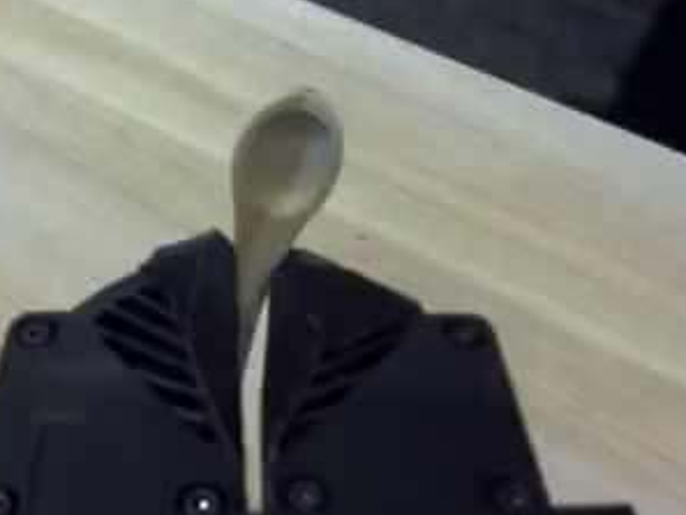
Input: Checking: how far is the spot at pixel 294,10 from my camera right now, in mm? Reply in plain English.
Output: The spot at pixel 294,10 lies at roughly 486mm from the camera.
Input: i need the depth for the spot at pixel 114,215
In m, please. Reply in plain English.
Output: From the viewpoint of this photo, the spot at pixel 114,215 is 0.392m away.
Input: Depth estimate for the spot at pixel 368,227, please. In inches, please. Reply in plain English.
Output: Looking through the camera, the spot at pixel 368,227 is about 16.1in away.
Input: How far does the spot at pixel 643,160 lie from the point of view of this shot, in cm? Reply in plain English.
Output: The spot at pixel 643,160 lies at roughly 45.7cm from the camera.
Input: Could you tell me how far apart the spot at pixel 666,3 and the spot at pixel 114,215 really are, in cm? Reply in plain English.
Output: The segment joining the spot at pixel 666,3 and the spot at pixel 114,215 has a length of 116.8cm.
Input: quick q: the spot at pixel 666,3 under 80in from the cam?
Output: Yes
